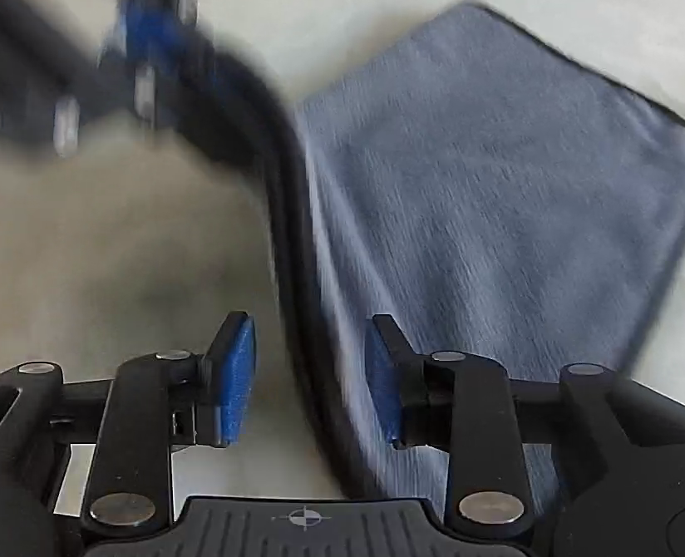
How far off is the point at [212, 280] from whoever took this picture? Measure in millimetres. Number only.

240

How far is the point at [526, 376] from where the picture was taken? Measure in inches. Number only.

8.2

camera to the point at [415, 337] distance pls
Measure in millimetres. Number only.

217

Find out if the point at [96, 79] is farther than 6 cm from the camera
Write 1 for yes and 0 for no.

1

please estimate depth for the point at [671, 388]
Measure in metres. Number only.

0.220

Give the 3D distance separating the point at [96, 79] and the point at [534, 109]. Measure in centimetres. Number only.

23.2

